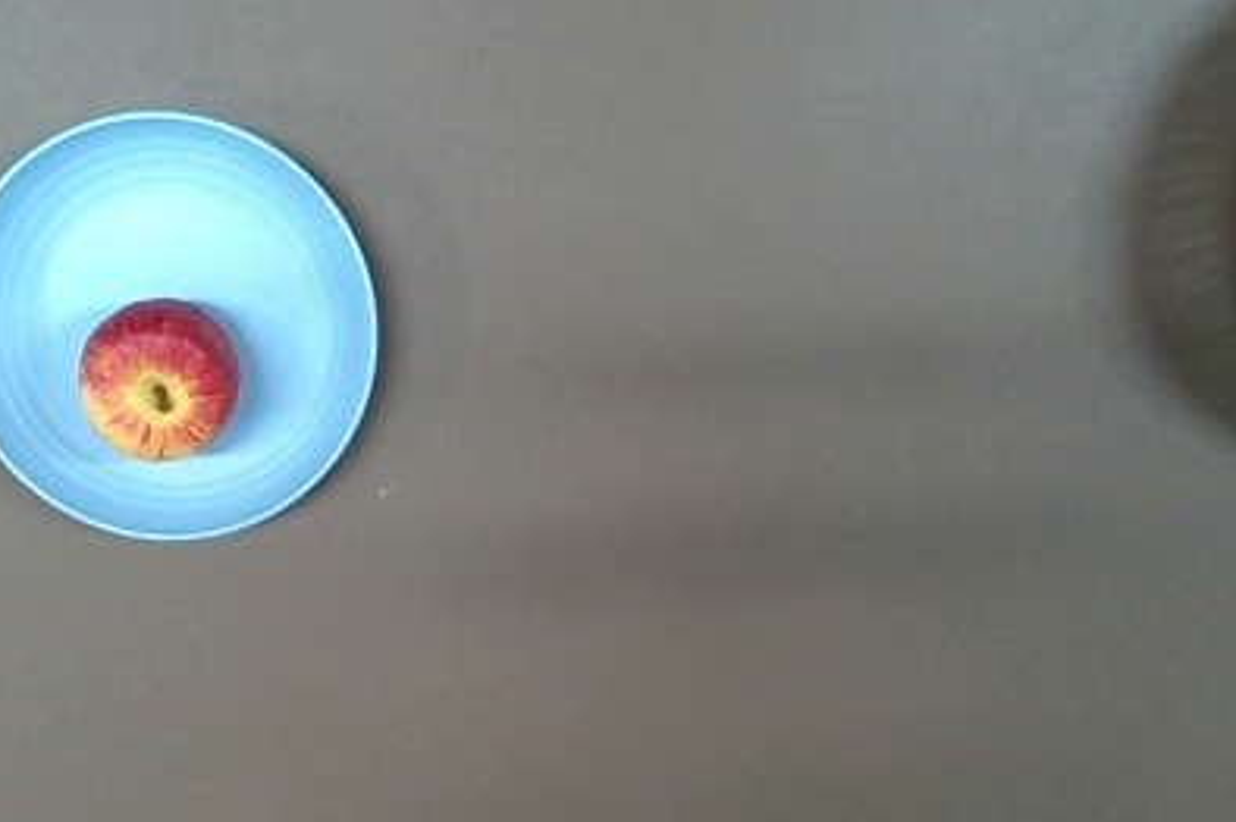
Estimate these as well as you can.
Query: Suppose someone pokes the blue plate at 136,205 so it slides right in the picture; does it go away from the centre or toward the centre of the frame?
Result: toward the centre
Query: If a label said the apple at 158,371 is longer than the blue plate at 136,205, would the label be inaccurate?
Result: yes
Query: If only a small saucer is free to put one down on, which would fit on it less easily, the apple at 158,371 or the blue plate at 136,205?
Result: the blue plate
